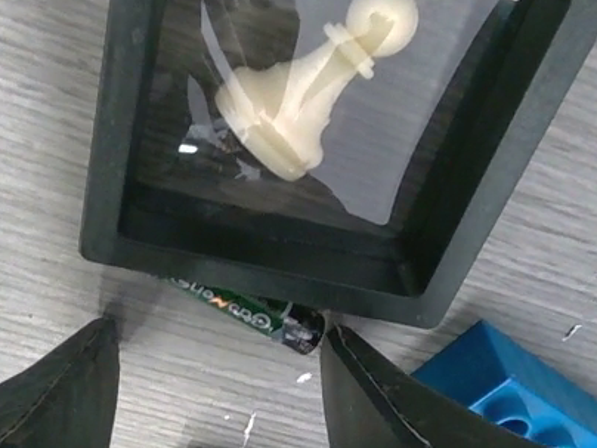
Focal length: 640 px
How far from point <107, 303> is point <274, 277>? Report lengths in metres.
about 0.047 metres
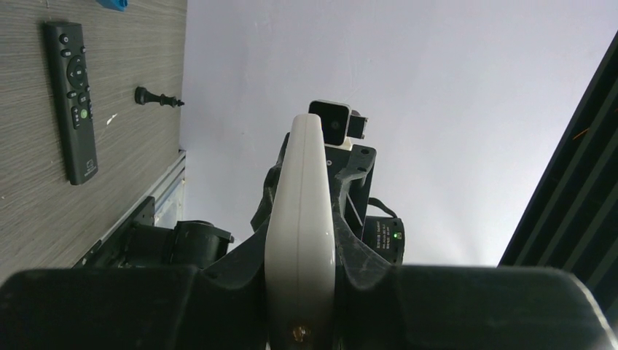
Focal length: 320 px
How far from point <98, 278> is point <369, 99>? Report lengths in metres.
about 0.729 metres
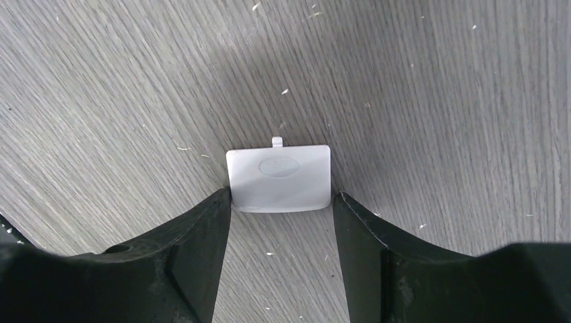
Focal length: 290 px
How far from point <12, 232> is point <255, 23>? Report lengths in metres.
about 0.182 metres
